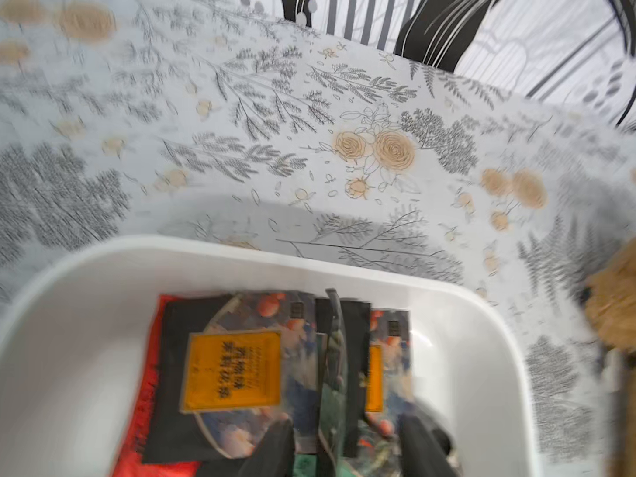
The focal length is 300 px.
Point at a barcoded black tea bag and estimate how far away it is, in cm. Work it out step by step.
Position in the image: (238, 357)
Edge pixels: (159, 379), (316, 374)
Apparent span = sqrt((316 - 159)^2 + (379 - 374)^2) = 157 px
True span ≈ 8.2 cm
Distance from the camera = focal length * true span / apparent span = 300 * 8.2 / 157 = 15.7 cm
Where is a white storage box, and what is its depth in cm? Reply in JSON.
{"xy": [29, 470], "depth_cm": 12.4}
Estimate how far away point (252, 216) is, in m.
0.216
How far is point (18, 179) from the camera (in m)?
0.183
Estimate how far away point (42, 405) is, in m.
0.128
